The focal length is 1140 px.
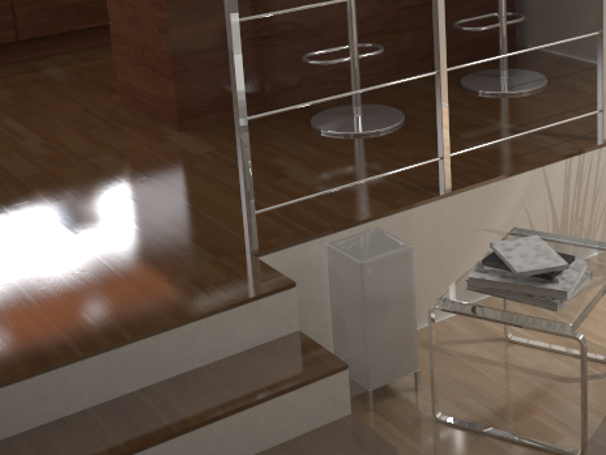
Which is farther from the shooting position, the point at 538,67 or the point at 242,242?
the point at 538,67

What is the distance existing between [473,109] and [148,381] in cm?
212

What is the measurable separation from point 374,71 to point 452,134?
0.83 meters

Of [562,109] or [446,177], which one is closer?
[446,177]

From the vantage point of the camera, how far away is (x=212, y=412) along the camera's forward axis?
3.01 metres

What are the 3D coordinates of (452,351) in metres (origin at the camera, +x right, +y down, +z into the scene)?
(0.49, 0.40, 3.81)

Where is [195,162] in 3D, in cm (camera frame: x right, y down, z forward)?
(-41, -25, 434)

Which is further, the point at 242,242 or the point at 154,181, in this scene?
the point at 154,181

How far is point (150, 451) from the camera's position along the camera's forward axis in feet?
9.56

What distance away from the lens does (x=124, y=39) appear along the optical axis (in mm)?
4967

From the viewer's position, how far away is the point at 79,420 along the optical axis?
9.92 feet

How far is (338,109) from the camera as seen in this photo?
4792 millimetres

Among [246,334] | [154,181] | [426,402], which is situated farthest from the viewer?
[154,181]

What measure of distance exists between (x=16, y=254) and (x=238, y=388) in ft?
3.20

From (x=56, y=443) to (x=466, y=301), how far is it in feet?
3.77

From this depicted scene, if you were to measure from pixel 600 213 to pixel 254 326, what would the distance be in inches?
65.1

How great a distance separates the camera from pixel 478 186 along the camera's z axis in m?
3.93

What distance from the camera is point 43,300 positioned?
3.34m

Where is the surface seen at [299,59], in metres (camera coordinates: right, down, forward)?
(-0.01, -0.73, 4.92)

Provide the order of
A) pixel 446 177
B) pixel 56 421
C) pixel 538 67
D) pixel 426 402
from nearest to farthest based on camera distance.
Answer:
1. pixel 56 421
2. pixel 426 402
3. pixel 446 177
4. pixel 538 67

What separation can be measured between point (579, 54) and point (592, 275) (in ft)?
7.46

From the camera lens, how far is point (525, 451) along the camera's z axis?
10.7 ft

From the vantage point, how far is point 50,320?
321 centimetres
